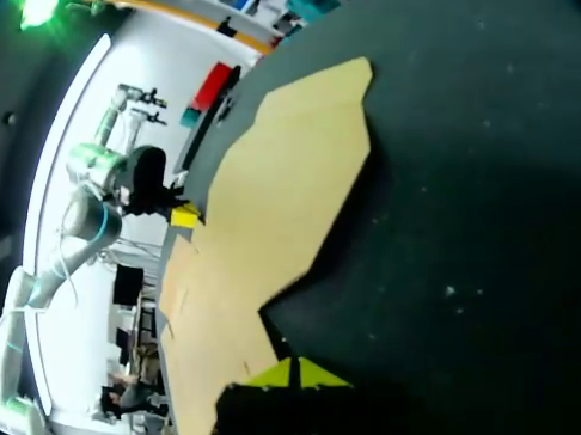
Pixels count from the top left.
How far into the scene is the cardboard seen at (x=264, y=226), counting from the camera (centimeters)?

17.8

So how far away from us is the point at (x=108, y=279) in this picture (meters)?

2.611

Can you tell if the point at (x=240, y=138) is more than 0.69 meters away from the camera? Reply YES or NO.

NO

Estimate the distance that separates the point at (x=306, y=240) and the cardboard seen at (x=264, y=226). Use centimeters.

5.3

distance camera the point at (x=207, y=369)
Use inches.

7.2

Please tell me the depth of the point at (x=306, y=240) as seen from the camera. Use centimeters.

13.3

